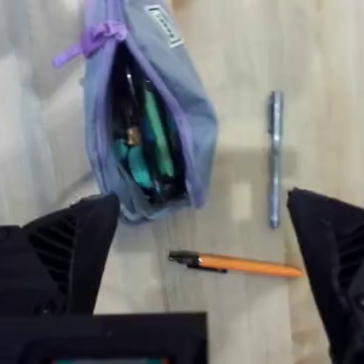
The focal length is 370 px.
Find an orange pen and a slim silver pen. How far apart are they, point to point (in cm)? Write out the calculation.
Orange pen: pixel (239, 265), depth ≈ 39.1 cm
Slim silver pen: pixel (276, 157), depth ≈ 38.3 cm
Difference in the image plane ≈ 12.0 cm
Depth difference = 39.1 − 38.3 = 0.8 cm
Distance = √(difference in the image plane² + depth difference²) = √(12.0² + 0.8²) = 12.0 cm
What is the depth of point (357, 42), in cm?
37.9
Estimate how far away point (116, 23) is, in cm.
27.5
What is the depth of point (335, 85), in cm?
38.3
